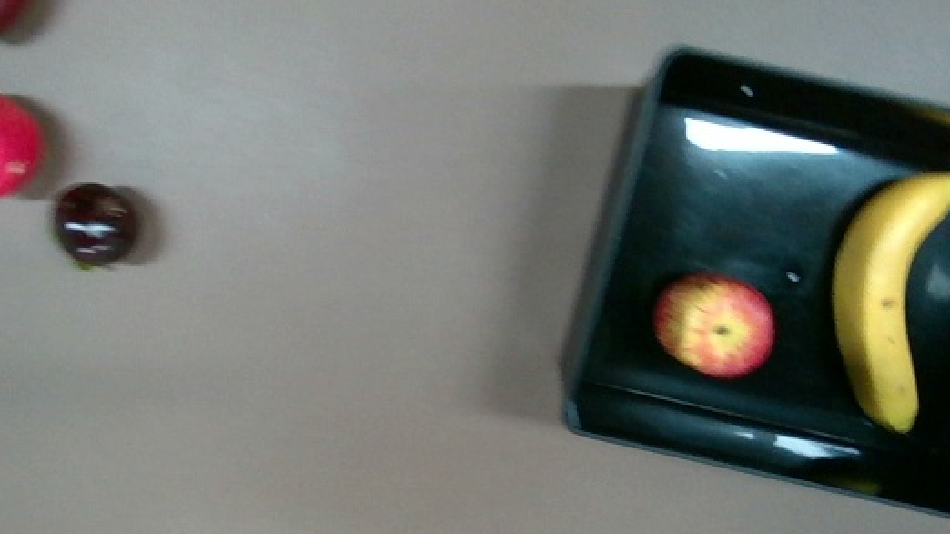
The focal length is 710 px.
> i need the depth for the banana
0.482 m
> Let's figure out how wide the apple is.
0.077 m
> Give the 3D distance separating the apple at pixel (712, 327) and the banana at pixel (879, 303).
0.124 m
> Estimate the camera's range to the apple.
0.468 m
